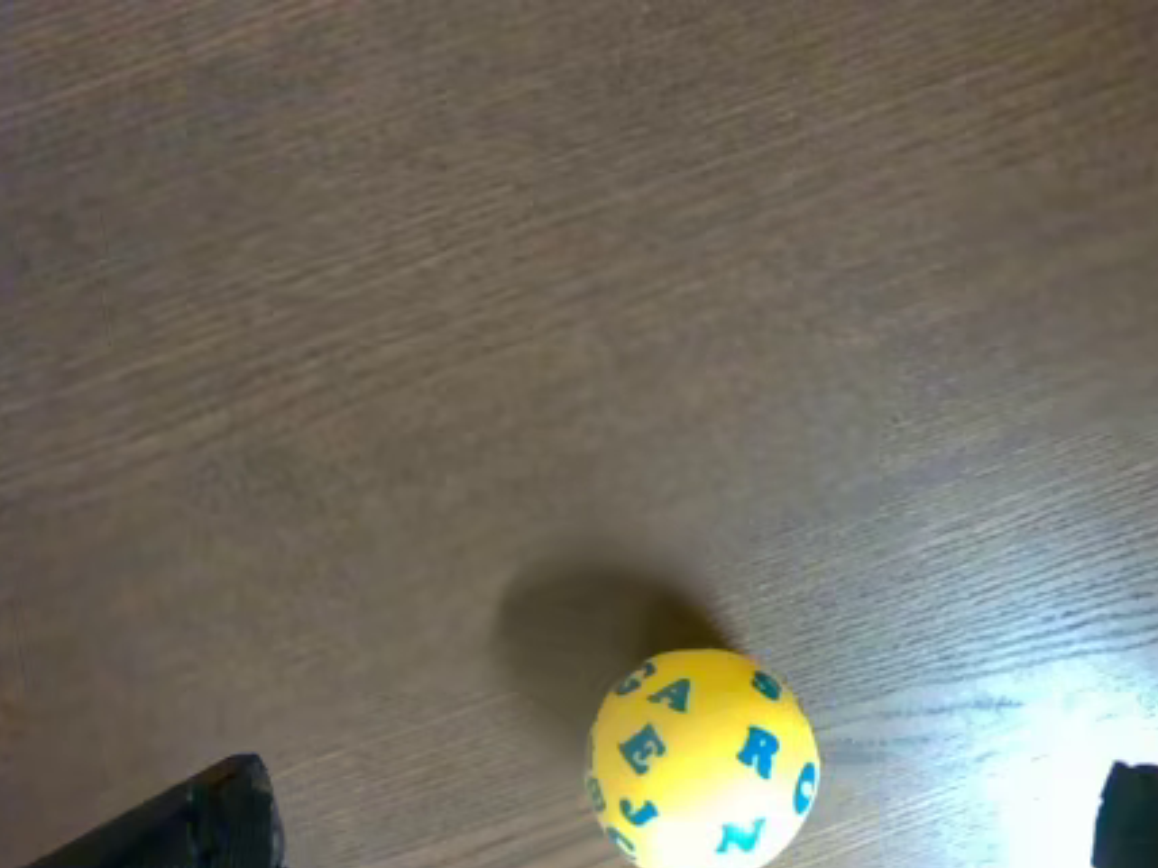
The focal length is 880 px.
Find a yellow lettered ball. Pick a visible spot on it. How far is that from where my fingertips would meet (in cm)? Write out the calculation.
Where the fingertips would meet: pixel (696, 806), depth ~ 9.5 cm
Yellow lettered ball: pixel (702, 758), depth ~ 22.7 cm
Ahead = object depth - fingertip depth = 22.7 - 9.5 = 13.2 cm
Right of the fingertips ~ 0.1 cm
Down from the fingertips ~ 3.6 cm
Straight-line distance = sqrt(ahead**2 + right**2 + down**2) = sqrt(13.2**2 + 0.1**2 + 3.6**2) = 13.7 cm
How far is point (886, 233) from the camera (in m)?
0.271
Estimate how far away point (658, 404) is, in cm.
27.2
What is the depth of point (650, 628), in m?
0.283
